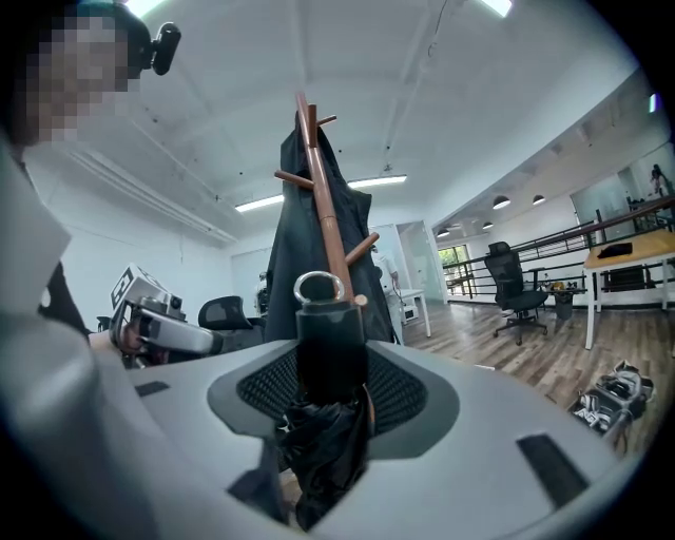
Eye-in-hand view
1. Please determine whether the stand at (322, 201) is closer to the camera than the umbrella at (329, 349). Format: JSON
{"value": false}
